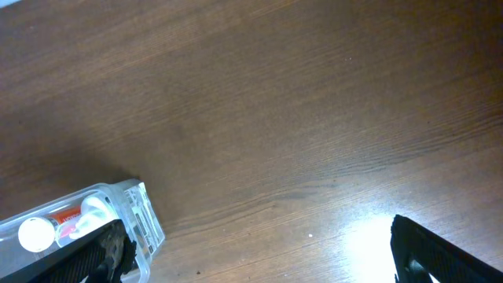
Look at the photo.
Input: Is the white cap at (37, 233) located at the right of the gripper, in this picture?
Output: no
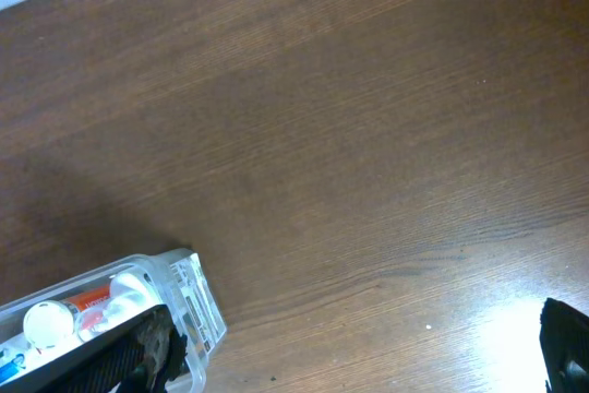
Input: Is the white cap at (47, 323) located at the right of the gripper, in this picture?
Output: no
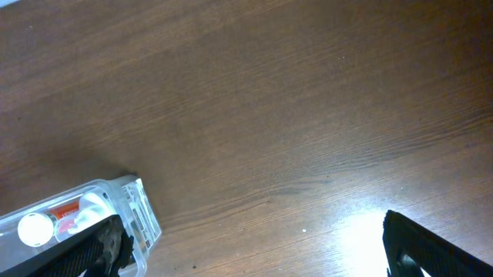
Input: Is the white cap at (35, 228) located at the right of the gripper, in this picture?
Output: no
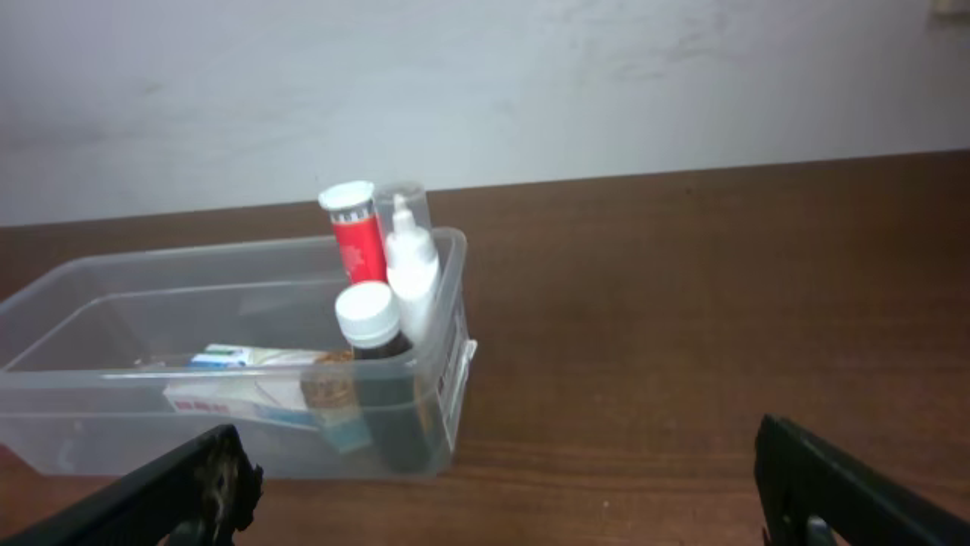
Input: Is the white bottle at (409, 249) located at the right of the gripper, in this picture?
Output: no
